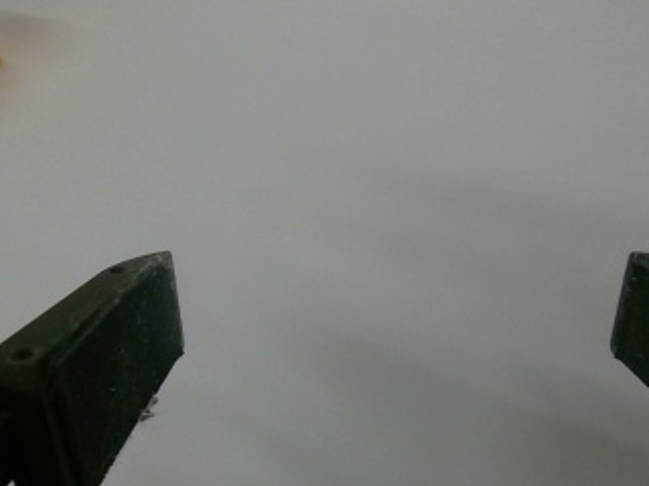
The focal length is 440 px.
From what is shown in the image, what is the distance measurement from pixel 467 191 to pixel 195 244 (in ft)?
0.32

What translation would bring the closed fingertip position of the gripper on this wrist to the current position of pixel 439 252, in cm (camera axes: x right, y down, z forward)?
(1.8, -0.4, 2.6)

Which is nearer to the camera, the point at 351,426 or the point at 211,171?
the point at 351,426

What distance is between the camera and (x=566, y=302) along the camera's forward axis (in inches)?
4.68

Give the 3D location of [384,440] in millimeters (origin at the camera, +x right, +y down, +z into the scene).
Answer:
(15, 51, 111)

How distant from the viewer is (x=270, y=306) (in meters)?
0.14

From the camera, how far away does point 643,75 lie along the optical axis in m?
0.16

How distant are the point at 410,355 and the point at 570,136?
9.9 cm

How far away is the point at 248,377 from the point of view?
0.13 metres

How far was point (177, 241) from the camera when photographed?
165 mm

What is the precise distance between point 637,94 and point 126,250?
7.85 inches

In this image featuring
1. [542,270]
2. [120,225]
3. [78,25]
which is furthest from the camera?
[78,25]

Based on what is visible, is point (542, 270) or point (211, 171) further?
point (211, 171)

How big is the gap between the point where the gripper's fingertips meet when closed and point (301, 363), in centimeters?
4.1

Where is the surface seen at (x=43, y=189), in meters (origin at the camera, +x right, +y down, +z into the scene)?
(-0.122, -0.023, 0.202)

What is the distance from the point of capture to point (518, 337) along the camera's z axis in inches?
4.62

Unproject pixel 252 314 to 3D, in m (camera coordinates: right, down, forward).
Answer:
(-0.022, 0.023, 0.141)

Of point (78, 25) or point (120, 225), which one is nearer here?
point (120, 225)

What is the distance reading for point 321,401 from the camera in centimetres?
12.1

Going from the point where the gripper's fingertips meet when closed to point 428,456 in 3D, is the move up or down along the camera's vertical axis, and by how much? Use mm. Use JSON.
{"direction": "down", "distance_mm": 46}

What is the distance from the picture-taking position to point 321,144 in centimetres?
17.7

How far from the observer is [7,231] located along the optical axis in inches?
7.51

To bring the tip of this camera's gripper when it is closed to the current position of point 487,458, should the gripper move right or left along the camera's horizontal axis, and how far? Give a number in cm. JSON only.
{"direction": "right", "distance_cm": 2.1}

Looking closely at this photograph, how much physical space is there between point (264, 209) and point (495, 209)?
0.08m

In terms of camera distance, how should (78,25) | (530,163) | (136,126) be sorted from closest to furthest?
(530,163), (136,126), (78,25)

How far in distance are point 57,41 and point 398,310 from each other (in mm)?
282
